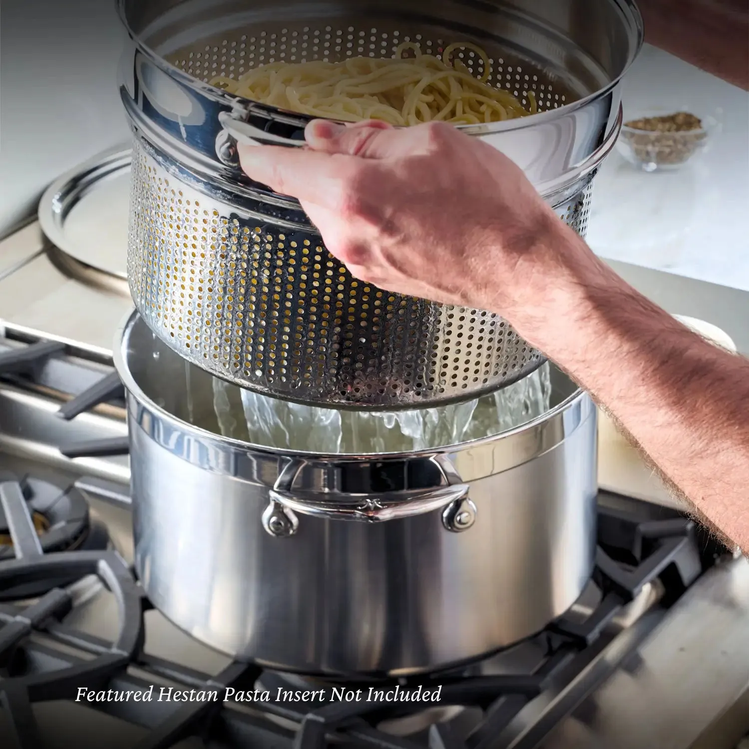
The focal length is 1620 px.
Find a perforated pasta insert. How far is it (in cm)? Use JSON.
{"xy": [304, 309], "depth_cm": 72.2}
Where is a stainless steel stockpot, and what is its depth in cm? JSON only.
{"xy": [355, 530], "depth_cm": 78.4}
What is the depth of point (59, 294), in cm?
109.1
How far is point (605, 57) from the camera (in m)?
0.752
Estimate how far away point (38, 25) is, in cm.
112.5
